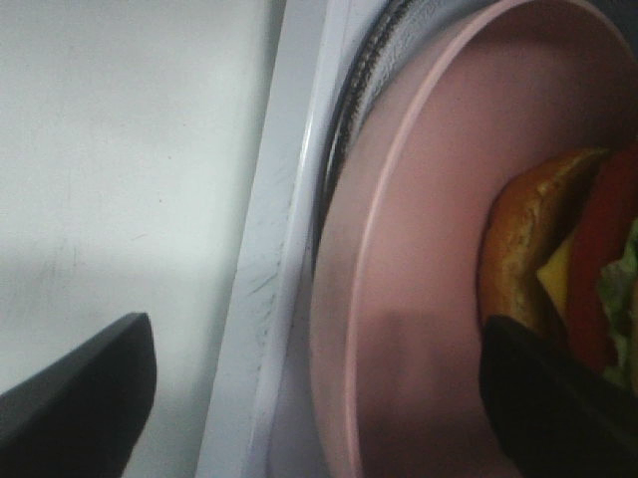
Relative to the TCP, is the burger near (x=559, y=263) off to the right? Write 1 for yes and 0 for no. 1
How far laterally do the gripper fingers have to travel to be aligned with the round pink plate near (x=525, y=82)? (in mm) Close to 82 millimetres to the right.
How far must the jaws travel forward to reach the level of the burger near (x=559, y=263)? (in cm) 3.9 centimetres along the approach axis.
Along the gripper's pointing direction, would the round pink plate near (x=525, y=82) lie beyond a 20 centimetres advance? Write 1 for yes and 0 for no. 0
